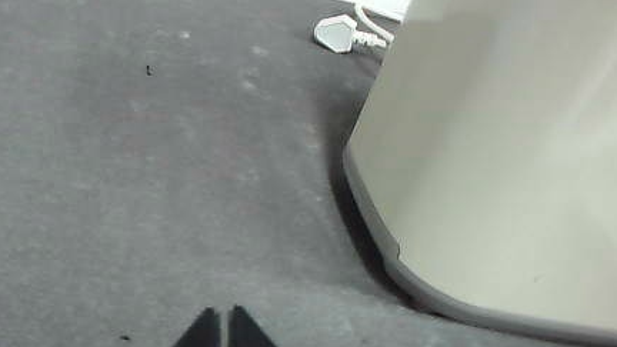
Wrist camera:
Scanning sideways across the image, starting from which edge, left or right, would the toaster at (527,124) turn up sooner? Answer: Right
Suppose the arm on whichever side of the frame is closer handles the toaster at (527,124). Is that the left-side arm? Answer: No
